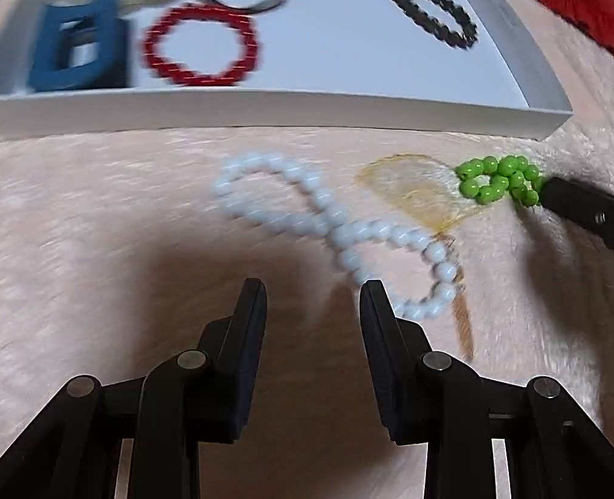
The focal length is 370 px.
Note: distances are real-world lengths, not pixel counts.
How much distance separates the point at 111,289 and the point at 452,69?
0.23 meters

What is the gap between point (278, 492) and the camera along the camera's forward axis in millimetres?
120

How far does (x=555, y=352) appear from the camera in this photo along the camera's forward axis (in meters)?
0.16

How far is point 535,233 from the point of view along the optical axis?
0.606 feet

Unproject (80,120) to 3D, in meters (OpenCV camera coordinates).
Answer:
(-0.099, -0.053, 0.133)

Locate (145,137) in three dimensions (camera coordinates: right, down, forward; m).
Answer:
(-0.073, -0.048, 0.150)

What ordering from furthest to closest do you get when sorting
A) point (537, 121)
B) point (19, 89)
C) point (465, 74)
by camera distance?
point (465, 74)
point (537, 121)
point (19, 89)

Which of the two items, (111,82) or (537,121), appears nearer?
(111,82)

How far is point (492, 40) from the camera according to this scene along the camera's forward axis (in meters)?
0.24

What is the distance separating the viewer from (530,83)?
21.7 centimetres

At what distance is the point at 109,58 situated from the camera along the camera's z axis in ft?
0.41

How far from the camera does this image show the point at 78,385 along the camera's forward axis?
0.07 meters

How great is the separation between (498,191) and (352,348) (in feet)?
0.38

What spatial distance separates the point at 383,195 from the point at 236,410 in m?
0.12

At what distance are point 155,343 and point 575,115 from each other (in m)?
0.33

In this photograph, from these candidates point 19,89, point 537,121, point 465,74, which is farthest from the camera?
point 465,74

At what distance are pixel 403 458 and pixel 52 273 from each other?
0.16 meters

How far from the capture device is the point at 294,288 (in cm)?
14.6

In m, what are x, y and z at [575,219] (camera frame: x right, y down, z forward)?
(0.129, -0.010, 0.145)

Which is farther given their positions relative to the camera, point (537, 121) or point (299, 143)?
point (537, 121)

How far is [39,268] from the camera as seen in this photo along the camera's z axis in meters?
0.12

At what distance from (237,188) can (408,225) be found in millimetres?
78

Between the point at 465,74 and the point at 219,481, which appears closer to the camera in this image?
the point at 219,481
